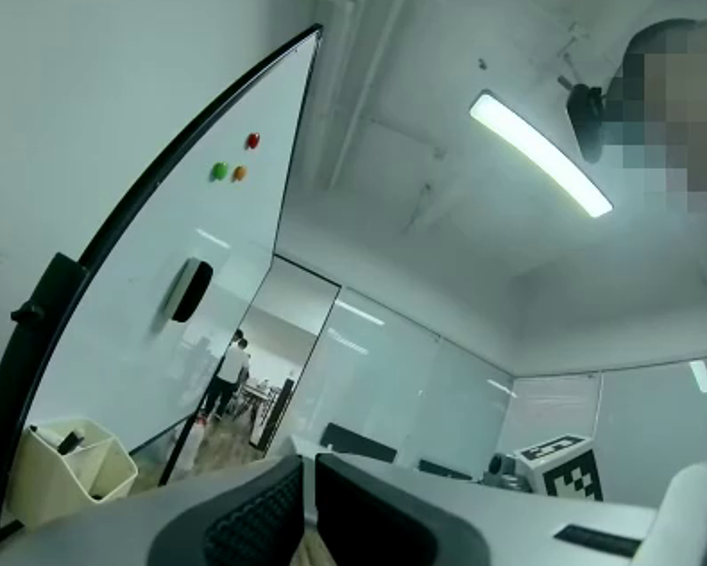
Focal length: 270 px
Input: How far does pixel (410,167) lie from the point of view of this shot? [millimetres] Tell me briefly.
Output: Pixel (410,167) sits 2655 millimetres from the camera.
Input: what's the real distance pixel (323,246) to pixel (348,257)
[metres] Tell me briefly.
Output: The real-world distance between pixel (323,246) and pixel (348,257) is approximately 0.285 metres.
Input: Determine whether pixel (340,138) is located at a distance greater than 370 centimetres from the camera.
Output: no
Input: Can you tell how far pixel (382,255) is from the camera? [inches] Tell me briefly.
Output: From the viewpoint of this photo, pixel (382,255) is 116.9 inches away.
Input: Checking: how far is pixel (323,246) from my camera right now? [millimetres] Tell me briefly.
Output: The z-distance from the camera to pixel (323,246) is 2848 millimetres.
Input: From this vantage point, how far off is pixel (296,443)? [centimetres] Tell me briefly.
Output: In camera coordinates, pixel (296,443) has a depth of 190.5 centimetres.
